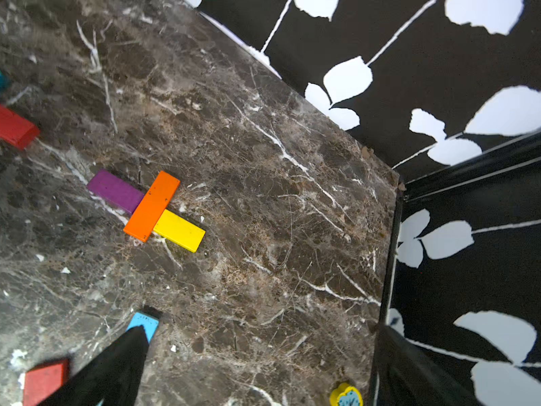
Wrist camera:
Which is at less depth: point (107, 327) or point (370, 134)?
point (107, 327)
Determine whether point (95, 121) is positioned farther from the camera than point (419, 20).
no
From this vantage point, how far off is point (302, 225)? Use centimetres.
40.2 cm
Depth to point (12, 97), please. Use centimetres.
26.0 cm
